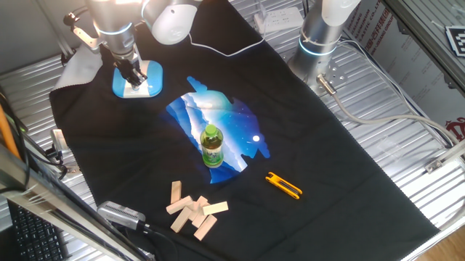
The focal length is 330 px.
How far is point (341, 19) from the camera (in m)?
0.960
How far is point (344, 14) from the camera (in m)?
0.940
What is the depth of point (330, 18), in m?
0.945
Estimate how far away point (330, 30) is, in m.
0.992
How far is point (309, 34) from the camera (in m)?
1.034
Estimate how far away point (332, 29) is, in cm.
98.8
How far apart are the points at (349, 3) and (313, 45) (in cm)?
17.9
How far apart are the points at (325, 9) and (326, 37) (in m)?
0.113
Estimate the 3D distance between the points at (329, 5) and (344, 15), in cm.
7.9
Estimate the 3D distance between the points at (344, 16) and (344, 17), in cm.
0.7
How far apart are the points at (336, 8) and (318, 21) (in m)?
0.077
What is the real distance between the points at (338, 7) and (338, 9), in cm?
0.8
